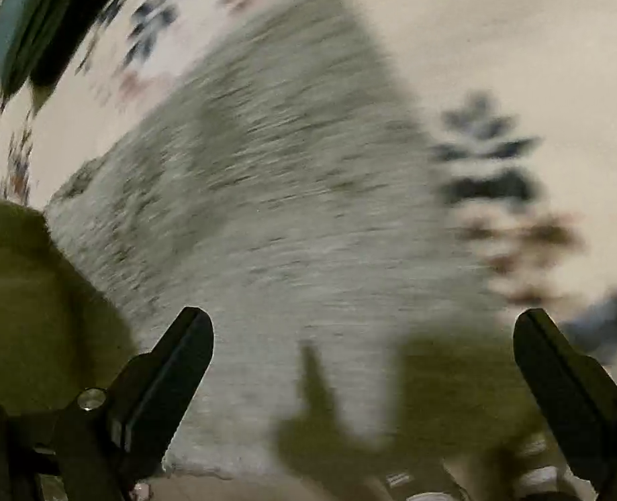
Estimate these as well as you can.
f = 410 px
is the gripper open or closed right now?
the gripper is open, with its two jaws spread well apart.
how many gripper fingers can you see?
two fingers
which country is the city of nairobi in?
nairobi is in kenya.
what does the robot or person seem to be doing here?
it looks like they're handling or laying out some fabric, maybe to fold it.
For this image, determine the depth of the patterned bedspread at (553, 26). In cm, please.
16.6 centimetres
